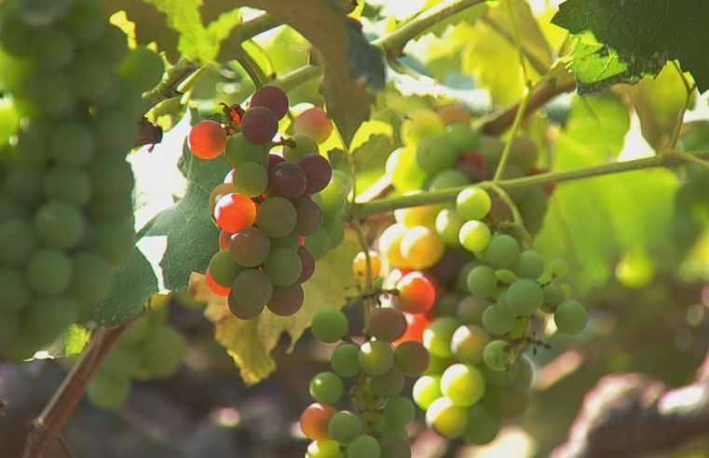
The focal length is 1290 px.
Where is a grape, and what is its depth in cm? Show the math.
Pixel: (446, 418)
Edges: (429, 405), (464, 430)
Apparent size = √((464 - 429)² + (430 - 405)²) = 43 px
Actual size ≈ 1.8 cm
Distance = focal length · actual size / apparent size = 1290 · 1.8 / 43 = 54.0 cm
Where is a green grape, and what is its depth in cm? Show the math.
Pixel: (90, 277)
Edges: (88, 303), (91, 251)
Apparent size = √((91 - 88)² + (303 - 251)²) = 52 px
Actual size ≈ 1.5 cm
Distance = focal length · actual size / apparent size = 1290 · 1.5 / 52 = 37.2 cm
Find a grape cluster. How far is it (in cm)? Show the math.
Pixel: (267, 208)
Edges: (262, 87), (271, 311)
Apparent size = √((271 - 262)² + (311 - 87)²) = 224 px
Actual size ≈ 7.5 cm
Distance = focal length · actual size / apparent size = 1290 · 7.5 / 224 = 43.2 cm
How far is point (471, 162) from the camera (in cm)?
58.8
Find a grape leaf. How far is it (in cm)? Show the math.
Pixel: (273, 326)
Edges: (223, 344), (359, 248)
Apparent size = √((359 - 223)² + (344 - 248)²) = 166 px
Actual size ≈ 7.3 cm
Distance = focal length · actual size / apparent size = 1290 · 7.3 / 166 = 56.7 cm
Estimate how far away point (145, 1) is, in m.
0.424
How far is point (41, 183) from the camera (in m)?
0.363
